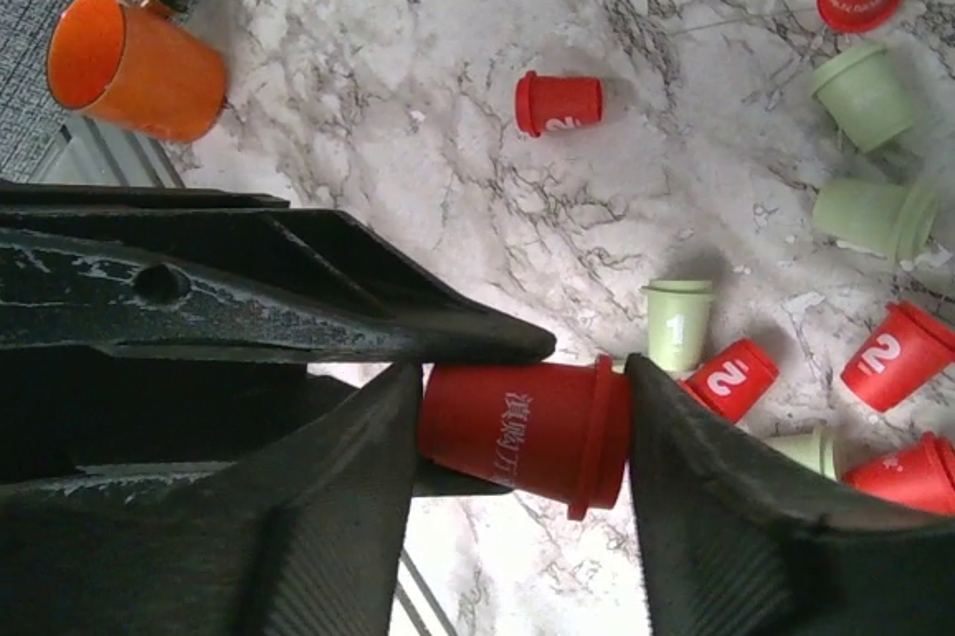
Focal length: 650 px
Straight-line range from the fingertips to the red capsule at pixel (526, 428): 2 centimetres.
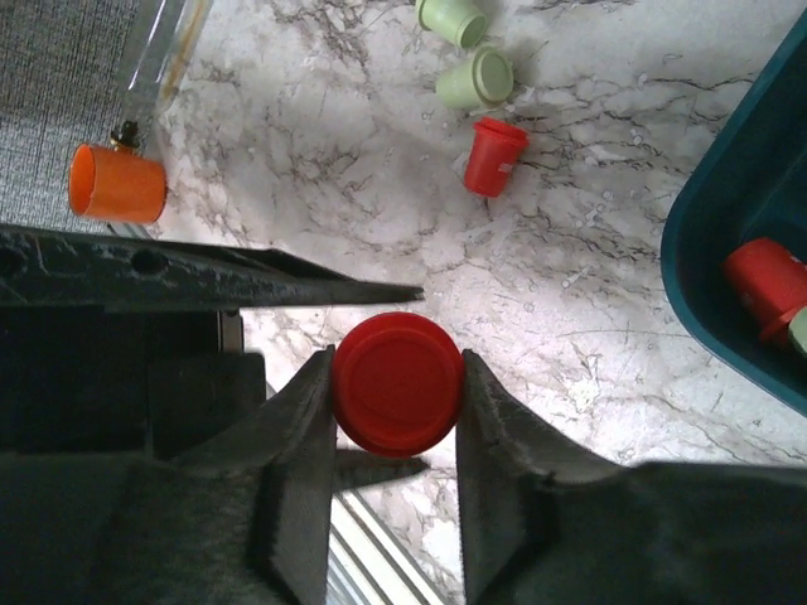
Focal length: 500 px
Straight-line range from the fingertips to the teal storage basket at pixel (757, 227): 20 centimetres.
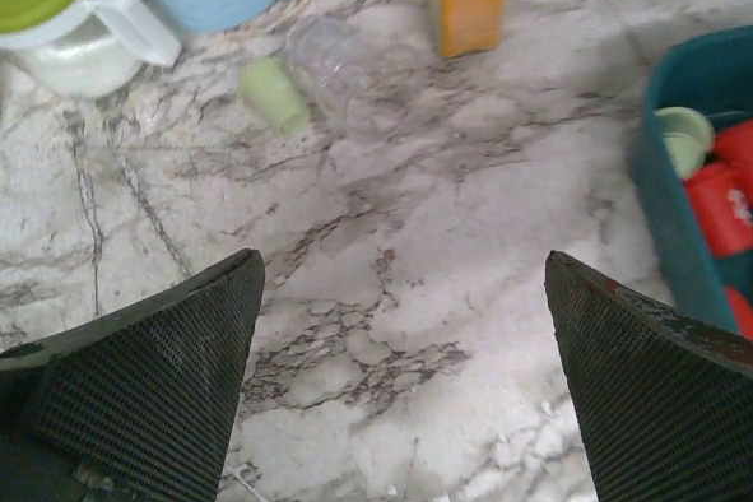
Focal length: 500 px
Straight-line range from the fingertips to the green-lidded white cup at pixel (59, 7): 26 centimetres.
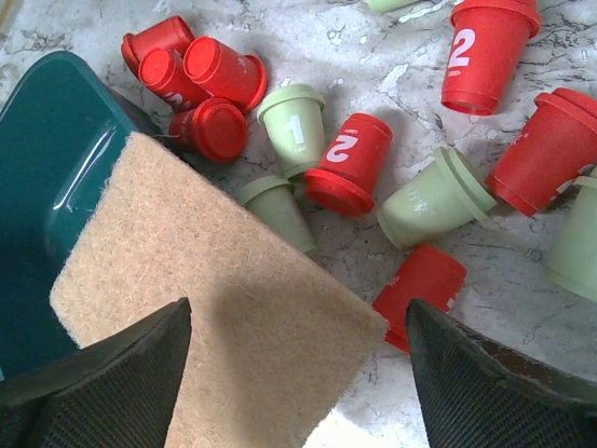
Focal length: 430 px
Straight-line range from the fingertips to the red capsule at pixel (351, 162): 8 centimetres.
